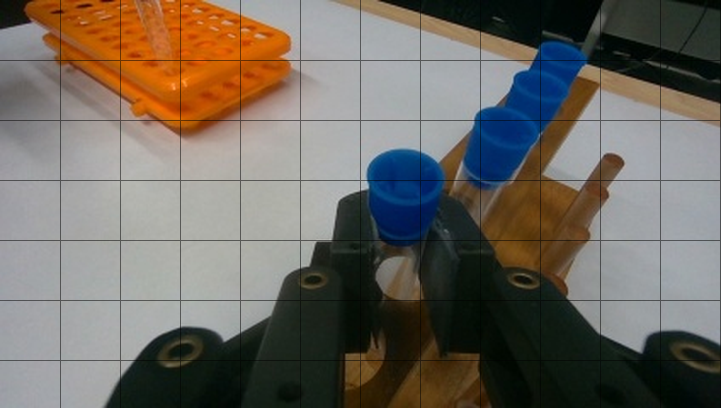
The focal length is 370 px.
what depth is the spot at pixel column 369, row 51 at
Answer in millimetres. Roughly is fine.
408 millimeters

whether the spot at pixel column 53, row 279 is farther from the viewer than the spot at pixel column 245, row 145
nope

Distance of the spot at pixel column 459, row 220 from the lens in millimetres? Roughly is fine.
86 millimeters

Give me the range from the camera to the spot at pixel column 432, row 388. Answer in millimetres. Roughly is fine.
156 millimeters

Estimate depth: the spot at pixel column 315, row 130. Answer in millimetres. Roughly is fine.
305 millimeters

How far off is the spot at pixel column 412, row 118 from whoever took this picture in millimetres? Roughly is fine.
321 millimeters

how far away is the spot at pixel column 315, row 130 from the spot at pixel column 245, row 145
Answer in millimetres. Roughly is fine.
57 millimeters

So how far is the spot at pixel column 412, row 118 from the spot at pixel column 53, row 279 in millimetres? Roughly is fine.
271 millimeters

